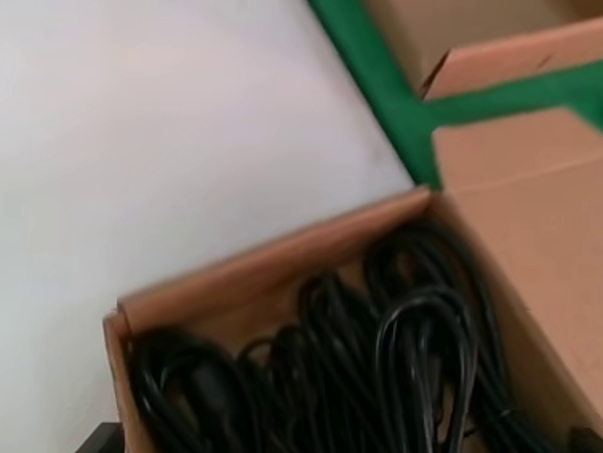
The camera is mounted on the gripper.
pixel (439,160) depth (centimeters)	36.7
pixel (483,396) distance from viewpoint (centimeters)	32.6
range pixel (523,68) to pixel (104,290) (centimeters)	31.4
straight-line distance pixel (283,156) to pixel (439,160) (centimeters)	10.3
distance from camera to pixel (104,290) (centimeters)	35.6
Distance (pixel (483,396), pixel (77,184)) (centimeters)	26.3
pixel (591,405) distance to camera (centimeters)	30.6
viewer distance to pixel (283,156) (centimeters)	41.1
